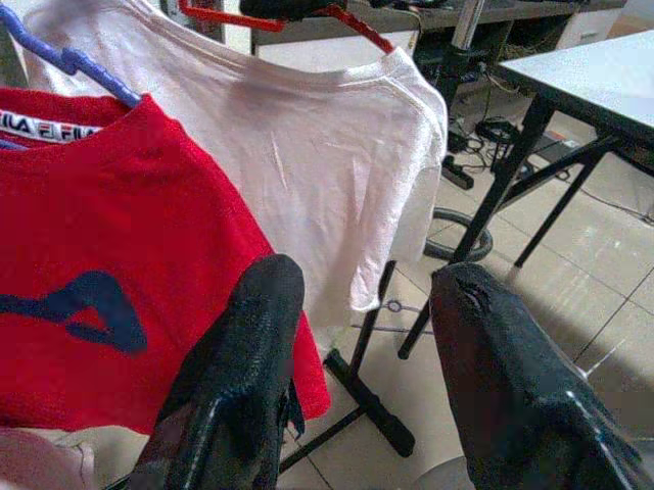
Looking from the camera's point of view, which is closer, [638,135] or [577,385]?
[577,385]

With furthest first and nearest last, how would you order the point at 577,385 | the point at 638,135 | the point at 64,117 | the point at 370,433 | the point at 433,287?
the point at 370,433 → the point at 638,135 → the point at 64,117 → the point at 433,287 → the point at 577,385

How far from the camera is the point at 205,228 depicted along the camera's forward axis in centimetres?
23.4

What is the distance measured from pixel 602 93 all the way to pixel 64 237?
62.3cm

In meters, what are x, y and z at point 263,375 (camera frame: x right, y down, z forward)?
(-0.010, 0.019, 0.063)

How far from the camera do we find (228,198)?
223 millimetres

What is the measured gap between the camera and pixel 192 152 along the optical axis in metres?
0.22

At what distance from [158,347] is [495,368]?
295 millimetres

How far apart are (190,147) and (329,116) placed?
5.75 inches

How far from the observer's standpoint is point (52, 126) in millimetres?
218

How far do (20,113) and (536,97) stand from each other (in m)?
0.61

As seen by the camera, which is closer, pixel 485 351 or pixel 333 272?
pixel 485 351

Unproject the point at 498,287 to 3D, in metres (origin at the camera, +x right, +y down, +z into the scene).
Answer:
(0.032, 0.008, 0.079)

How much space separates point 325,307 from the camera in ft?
1.48

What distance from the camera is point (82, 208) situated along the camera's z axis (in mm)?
239

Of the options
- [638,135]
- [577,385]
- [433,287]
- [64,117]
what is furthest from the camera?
[638,135]

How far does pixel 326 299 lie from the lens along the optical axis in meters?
0.45

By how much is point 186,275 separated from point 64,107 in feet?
0.36

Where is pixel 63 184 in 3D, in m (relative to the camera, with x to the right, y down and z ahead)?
(-0.150, -0.035, 0.232)

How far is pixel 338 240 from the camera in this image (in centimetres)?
39.9

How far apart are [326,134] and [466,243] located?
54.5 centimetres

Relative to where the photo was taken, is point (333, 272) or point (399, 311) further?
point (399, 311)

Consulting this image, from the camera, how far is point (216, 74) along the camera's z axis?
31.5 centimetres
